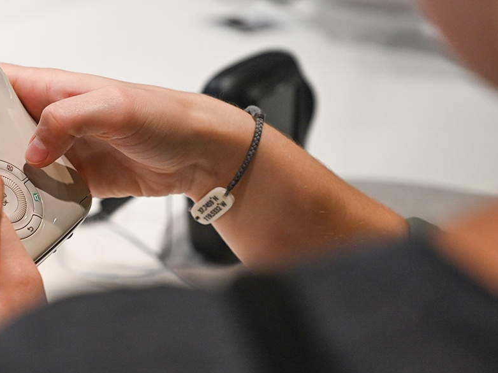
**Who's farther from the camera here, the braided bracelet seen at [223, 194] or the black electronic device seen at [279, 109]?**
the black electronic device

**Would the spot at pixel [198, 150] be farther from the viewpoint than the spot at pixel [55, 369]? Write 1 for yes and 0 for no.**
1

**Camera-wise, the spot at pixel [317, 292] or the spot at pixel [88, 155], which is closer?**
the spot at pixel [317, 292]

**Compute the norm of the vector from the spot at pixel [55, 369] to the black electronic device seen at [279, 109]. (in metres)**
0.347 m

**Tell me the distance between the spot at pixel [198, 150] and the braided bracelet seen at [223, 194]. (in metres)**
0.024 m

